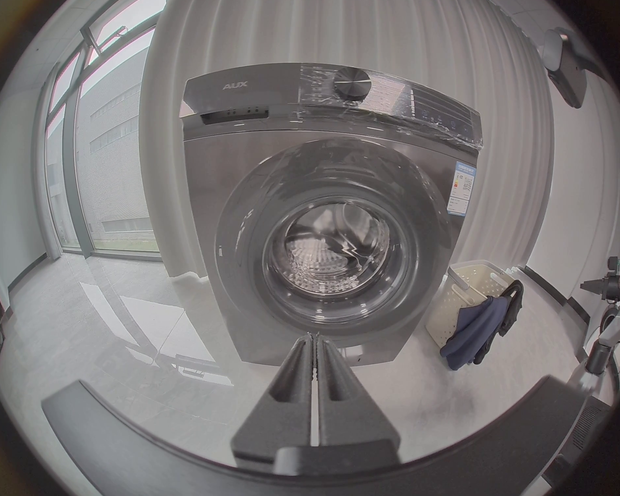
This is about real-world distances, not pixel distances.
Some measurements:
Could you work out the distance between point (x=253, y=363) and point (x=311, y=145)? That's roughly 71.7 cm.
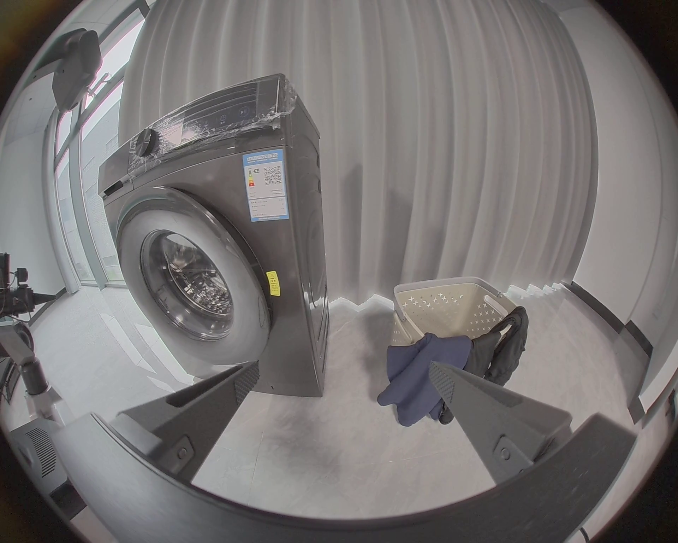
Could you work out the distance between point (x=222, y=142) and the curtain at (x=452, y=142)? That's roughly 87.2 cm.
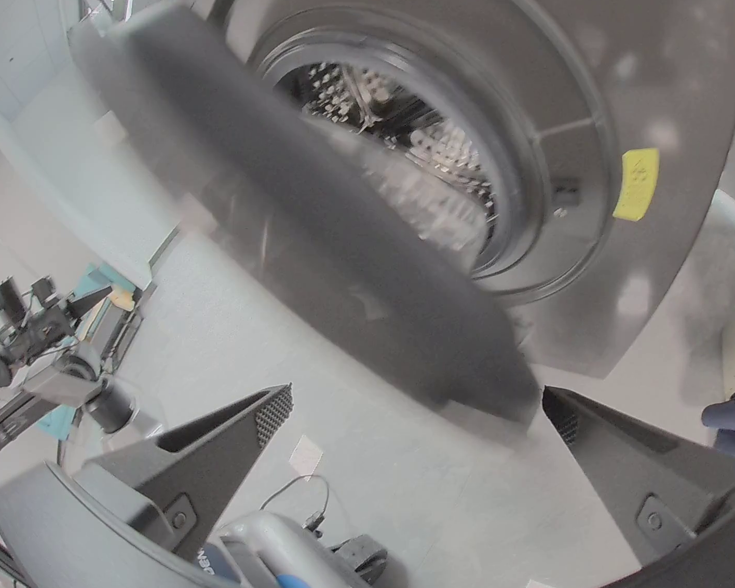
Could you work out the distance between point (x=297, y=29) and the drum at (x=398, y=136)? That's roughly 46.7 cm.
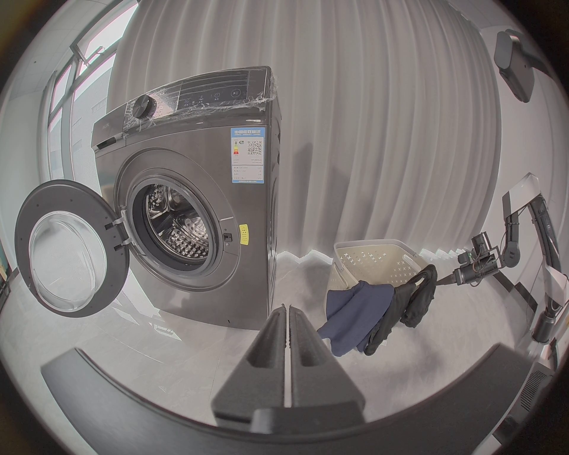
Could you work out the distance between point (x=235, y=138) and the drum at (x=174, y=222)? That's roughly 63.1 cm.
